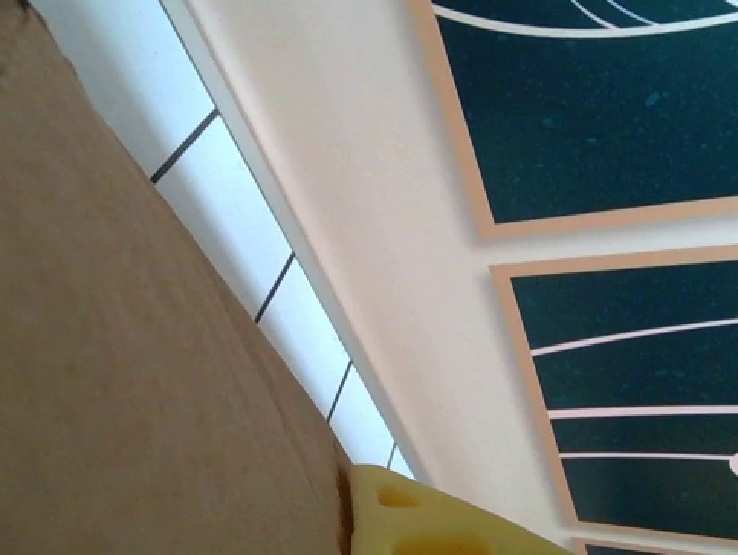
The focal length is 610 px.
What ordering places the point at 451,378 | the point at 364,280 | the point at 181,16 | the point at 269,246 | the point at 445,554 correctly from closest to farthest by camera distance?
the point at 445,554 → the point at 181,16 → the point at 269,246 → the point at 364,280 → the point at 451,378

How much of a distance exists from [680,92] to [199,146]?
23.1 centimetres

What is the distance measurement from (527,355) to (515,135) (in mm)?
175

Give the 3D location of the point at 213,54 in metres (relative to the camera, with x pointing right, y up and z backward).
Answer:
(-0.083, 0.118, -0.314)

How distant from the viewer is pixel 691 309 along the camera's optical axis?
1.229 feet

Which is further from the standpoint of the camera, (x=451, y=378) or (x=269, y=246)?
(x=451, y=378)

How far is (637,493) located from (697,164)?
31.8 centimetres

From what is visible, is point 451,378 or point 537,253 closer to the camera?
point 537,253

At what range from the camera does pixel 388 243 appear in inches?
15.67

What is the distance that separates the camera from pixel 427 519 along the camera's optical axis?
0.246ft

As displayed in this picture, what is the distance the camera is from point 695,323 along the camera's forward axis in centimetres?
38.1

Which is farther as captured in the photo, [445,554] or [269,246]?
[269,246]

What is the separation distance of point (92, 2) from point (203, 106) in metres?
0.074

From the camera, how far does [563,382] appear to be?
450 mm

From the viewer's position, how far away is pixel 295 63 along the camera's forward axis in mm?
326

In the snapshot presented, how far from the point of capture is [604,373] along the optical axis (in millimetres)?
432

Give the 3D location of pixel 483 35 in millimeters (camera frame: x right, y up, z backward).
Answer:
(55, 116, -296)

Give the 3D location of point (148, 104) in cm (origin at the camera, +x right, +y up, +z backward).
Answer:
(-10.1, 7.9, -27.0)

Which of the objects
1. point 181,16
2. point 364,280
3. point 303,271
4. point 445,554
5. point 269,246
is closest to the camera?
point 445,554

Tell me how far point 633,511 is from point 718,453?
114mm

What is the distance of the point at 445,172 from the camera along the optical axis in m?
0.353

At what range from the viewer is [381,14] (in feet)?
0.982

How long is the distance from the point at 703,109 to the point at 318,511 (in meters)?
0.293
